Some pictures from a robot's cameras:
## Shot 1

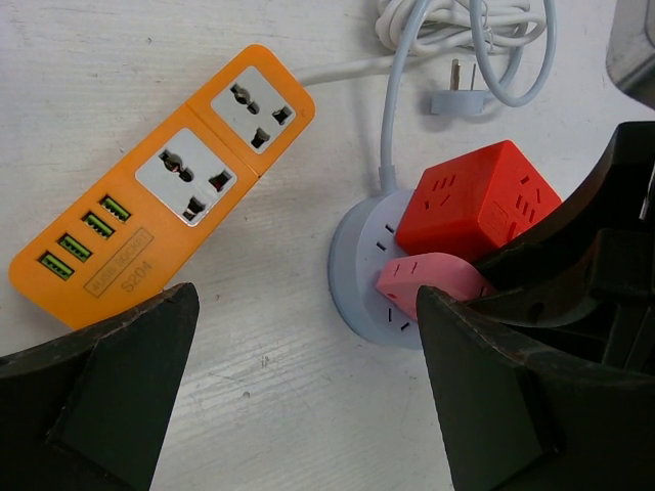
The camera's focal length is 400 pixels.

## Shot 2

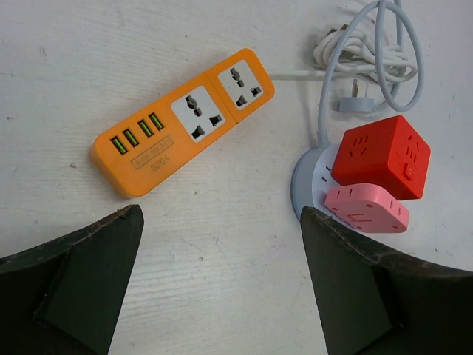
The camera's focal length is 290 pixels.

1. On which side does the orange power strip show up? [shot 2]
Left
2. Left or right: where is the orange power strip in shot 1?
Left
